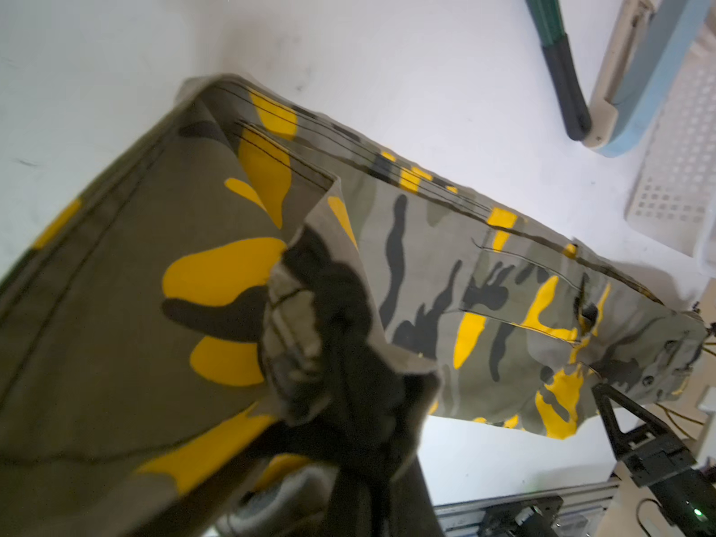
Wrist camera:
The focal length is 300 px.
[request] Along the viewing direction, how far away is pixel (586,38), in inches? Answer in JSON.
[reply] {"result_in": 12}
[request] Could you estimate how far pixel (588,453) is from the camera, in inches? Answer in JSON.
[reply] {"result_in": 21}
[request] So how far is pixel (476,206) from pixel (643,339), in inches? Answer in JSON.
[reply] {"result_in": 14}
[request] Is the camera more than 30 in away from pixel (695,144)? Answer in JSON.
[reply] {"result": false}
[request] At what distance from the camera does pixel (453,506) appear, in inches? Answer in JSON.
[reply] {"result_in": 18}
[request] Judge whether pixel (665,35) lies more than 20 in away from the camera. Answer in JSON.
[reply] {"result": false}
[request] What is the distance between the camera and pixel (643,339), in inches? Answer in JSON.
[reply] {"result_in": 17}
